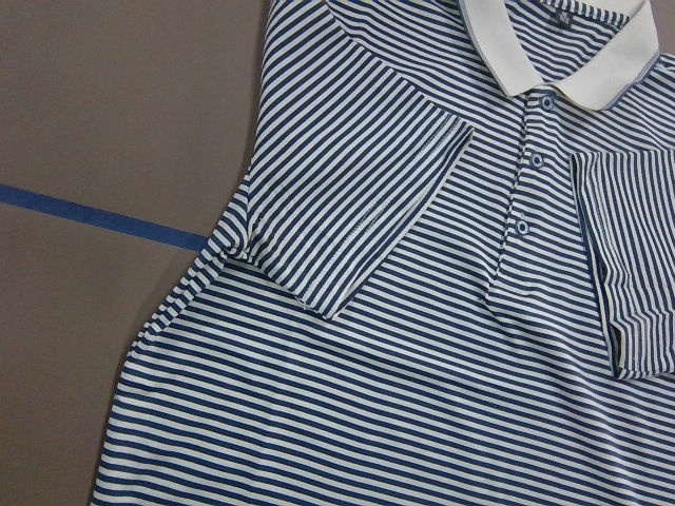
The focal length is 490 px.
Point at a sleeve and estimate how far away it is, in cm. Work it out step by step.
Pixel: (624, 190)
Endpoints: (623, 152), (623, 377)
Size in the image = 377 − 152 = 225 px
Physical size ≈ 17.0 cm
Distance from the camera = focal length × physical size ÷ size in the image = 490 × 17.0 ÷ 225 = 37.0 cm
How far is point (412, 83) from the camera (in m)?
0.344
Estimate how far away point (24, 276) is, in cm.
27.0
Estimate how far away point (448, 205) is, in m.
0.337
